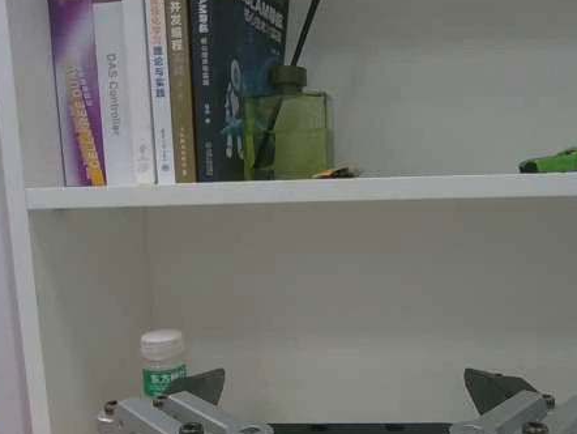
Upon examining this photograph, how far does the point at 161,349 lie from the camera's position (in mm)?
476

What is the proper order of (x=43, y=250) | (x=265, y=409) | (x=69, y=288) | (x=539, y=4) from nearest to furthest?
1. (x=43, y=250)
2. (x=69, y=288)
3. (x=539, y=4)
4. (x=265, y=409)

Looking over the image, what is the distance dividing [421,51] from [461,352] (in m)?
0.378

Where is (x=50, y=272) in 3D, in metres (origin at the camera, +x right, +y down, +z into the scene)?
(-0.219, 0.052, 0.484)

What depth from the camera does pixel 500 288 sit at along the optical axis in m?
0.628

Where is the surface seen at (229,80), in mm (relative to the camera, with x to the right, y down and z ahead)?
(-56, -129, 507)

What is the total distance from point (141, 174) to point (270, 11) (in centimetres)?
25.2

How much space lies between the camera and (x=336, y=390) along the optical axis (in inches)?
26.23

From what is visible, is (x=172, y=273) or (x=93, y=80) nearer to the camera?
(x=93, y=80)

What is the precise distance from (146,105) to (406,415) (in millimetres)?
490

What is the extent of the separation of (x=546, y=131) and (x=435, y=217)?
0.167 meters

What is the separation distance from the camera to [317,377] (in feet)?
2.194

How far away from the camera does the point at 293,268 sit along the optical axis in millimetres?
666

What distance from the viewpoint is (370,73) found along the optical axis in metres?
0.640

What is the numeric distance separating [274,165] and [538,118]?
0.330 meters

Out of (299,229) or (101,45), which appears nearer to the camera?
(101,45)

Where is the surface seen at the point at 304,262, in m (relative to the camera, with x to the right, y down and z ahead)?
(0.021, 0.059, 0.663)

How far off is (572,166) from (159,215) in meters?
0.486

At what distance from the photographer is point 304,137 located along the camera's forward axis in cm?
52.9

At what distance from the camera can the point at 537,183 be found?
39.3 centimetres

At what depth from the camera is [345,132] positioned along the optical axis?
0.649 m

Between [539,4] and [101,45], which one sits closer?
[101,45]

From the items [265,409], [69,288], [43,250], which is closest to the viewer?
[43,250]
